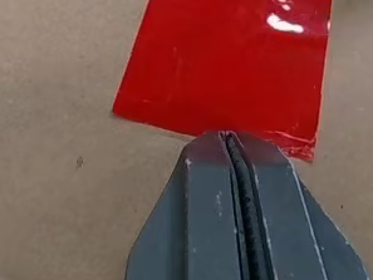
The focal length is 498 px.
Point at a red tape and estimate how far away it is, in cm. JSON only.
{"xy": [224, 52], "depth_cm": 11.7}
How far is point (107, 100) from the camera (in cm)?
10.9
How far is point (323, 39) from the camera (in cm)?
12.1
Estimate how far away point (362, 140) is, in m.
0.111
